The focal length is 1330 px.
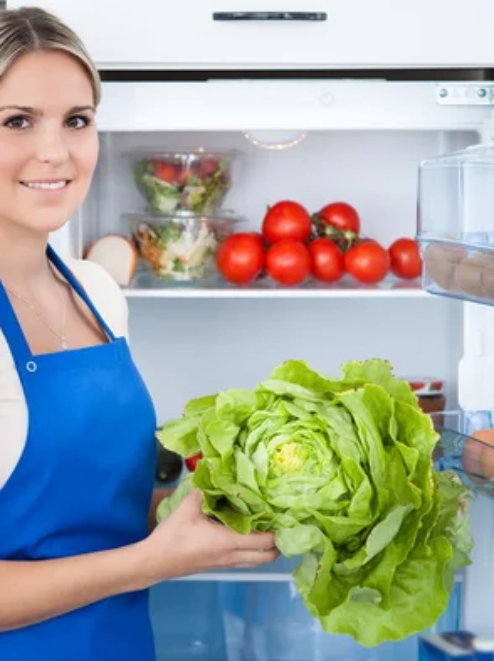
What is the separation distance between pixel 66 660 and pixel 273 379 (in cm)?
40

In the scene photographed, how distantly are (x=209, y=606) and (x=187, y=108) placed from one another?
2.51 feet

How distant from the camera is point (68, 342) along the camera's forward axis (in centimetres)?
147

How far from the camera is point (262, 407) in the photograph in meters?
1.19

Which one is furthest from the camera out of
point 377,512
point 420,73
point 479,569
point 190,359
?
point 190,359

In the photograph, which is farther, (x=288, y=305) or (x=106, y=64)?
(x=288, y=305)

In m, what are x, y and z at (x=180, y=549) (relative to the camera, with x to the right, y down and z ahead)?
(-0.06, 0.21, 1.25)

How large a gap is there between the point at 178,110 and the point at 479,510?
0.71m

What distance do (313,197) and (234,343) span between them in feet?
0.91

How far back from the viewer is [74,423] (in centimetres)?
136

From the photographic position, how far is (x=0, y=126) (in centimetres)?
136

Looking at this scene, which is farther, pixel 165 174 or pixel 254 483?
pixel 165 174

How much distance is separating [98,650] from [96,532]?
12 centimetres

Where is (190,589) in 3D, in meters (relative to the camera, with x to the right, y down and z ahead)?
(-0.09, 0.40, 2.05)

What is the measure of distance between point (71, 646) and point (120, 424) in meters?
0.24

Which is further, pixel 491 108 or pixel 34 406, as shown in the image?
pixel 491 108

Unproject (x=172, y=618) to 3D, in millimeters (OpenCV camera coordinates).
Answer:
(-115, 443, 2043)

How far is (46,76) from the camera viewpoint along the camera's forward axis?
1373 millimetres

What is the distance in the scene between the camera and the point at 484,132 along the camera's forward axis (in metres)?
1.83

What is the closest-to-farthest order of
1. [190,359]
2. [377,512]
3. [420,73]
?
1. [377,512]
2. [420,73]
3. [190,359]

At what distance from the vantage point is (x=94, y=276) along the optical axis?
5.40 ft

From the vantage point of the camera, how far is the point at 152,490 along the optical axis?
60.4 inches

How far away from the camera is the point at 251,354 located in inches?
88.4
